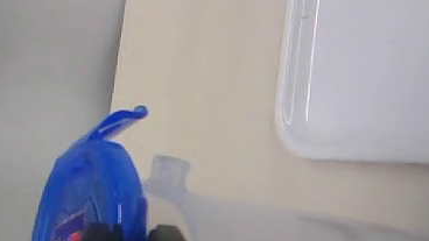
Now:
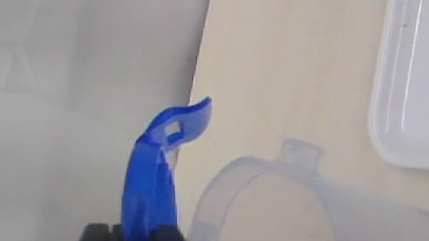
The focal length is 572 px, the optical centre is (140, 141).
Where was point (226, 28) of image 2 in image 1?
[143, 26]
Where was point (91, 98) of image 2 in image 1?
[9, 104]
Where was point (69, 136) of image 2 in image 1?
out of view
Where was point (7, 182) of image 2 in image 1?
out of view
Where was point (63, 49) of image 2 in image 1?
out of view
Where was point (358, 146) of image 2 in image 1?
[269, 139]
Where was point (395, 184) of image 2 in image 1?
[304, 176]
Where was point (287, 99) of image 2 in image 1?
[202, 95]
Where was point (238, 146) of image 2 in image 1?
[159, 144]
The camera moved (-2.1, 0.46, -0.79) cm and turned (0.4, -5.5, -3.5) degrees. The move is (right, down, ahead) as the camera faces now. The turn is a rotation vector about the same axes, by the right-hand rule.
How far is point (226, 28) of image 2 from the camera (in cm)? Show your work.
In image 1: (143, 26)
Lens distortion: small
Without the rotation = (143, 26) rotated by (-0.4, 5.5, 3.5) degrees = (205, 32)
Shift in x = 205 − 226 = -21 px
Pixels from centre = 205 − 140 = 65 px
Depth = (focal length × move right − pixels from centre × move ahead) ÷ shift = (572 × (-2.1) − 65 × (-0.79)) ÷ (-21) = (-1201.2 − (-51.35)) ÷ (-21) = -1149.85 ÷ (-21) = 54.8 cm
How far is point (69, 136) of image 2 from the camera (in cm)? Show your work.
In image 1: out of view, so can't triangulate
Depth ≈ 55.3 cm
